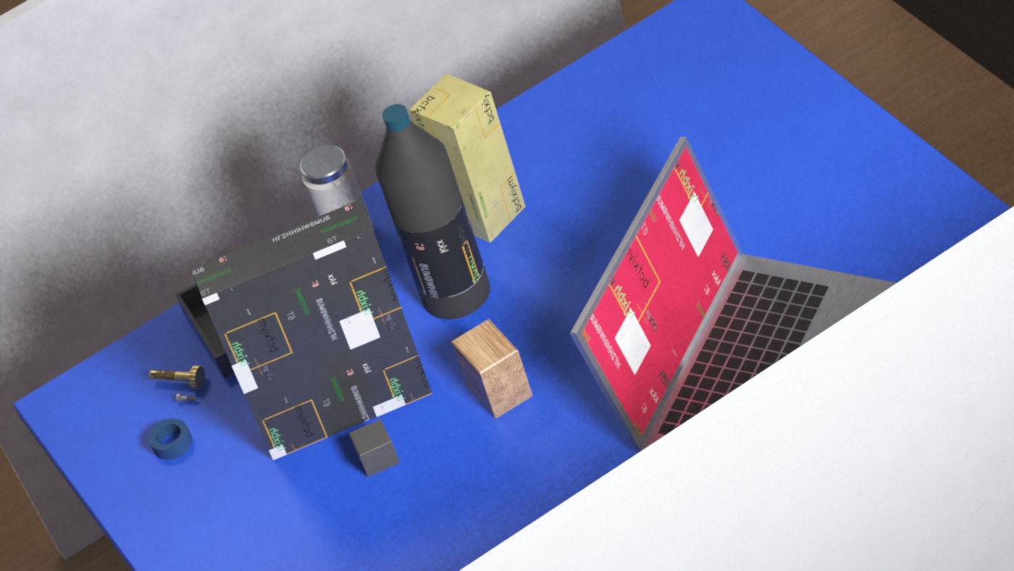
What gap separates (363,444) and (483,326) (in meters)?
0.198

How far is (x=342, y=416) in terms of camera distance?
3.236 meters

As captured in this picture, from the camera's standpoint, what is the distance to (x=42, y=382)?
3.867 metres

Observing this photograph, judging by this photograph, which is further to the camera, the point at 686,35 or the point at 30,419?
the point at 686,35

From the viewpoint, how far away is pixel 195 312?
3445 millimetres

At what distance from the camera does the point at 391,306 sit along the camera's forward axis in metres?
3.148

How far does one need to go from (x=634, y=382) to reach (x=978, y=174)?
1.288m

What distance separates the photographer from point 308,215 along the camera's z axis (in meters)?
3.971

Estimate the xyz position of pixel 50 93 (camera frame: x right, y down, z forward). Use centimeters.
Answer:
(-60.7, -25.5, 360.0)

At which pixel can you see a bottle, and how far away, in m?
(430, 218), 3.217 m

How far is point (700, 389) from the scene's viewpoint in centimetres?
315.8

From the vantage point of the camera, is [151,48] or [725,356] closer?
[725,356]

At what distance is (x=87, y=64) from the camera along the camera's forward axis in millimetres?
3607

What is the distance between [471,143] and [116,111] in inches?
24.00

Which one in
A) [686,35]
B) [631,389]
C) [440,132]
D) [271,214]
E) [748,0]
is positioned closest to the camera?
[631,389]

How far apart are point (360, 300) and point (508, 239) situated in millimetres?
346

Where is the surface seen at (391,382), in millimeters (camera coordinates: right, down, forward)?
(-138, 116, 3228)

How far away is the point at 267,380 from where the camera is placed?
315.7 centimetres
